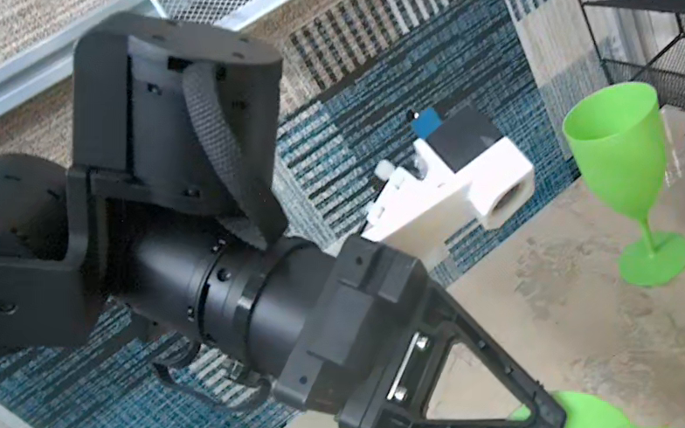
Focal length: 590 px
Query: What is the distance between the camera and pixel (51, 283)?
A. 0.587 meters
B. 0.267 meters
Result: B.
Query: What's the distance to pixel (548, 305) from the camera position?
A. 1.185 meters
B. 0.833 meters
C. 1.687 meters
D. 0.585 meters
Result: D.
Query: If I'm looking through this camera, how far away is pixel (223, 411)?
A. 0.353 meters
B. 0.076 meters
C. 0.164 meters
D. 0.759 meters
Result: D.
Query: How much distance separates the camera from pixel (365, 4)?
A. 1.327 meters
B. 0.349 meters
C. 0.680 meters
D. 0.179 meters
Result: C.
